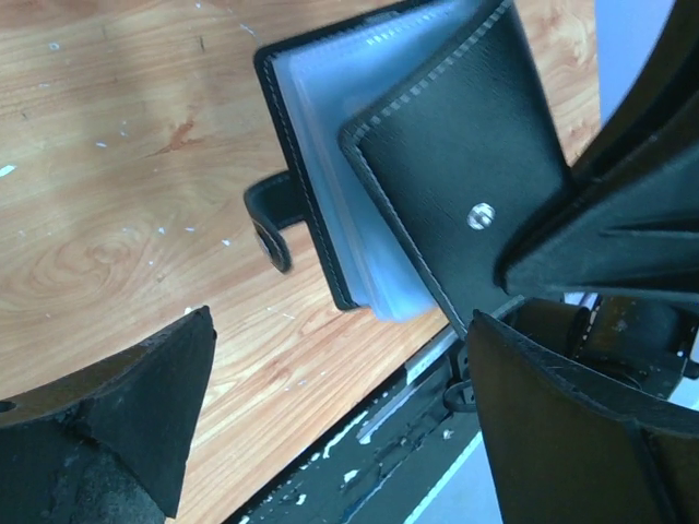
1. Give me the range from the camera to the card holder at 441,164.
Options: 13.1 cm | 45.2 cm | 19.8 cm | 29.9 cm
13.1 cm
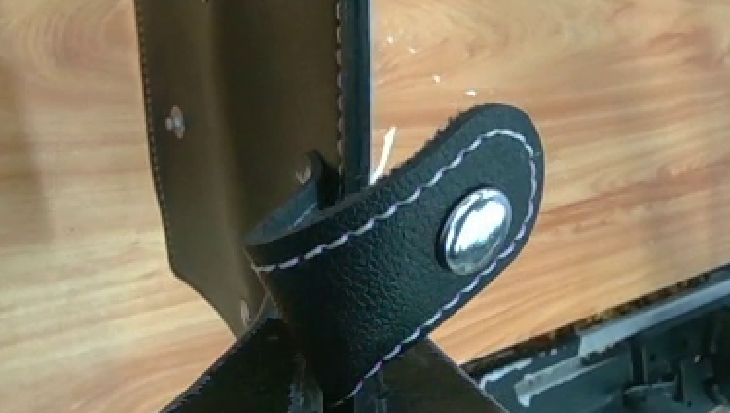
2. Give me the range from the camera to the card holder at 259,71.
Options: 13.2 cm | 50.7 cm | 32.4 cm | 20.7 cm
13.2 cm
